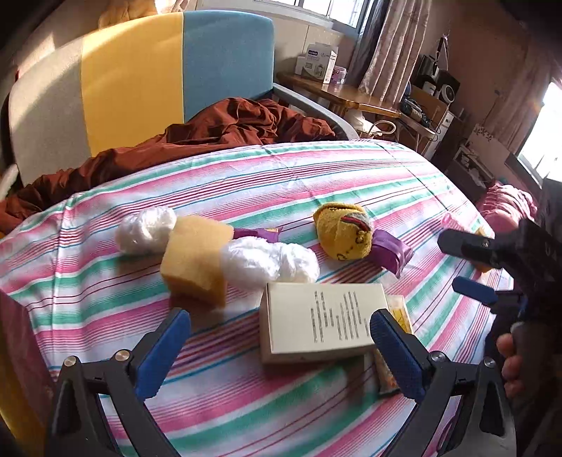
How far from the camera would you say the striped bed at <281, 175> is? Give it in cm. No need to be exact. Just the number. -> 31
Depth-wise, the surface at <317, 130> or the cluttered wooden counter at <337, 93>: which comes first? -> surface at <317, 130>
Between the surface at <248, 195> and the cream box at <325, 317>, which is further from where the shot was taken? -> surface at <248, 195>
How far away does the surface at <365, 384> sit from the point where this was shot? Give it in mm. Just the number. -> 152
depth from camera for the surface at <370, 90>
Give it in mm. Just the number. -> 1114
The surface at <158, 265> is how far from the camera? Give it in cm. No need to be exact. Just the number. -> 19
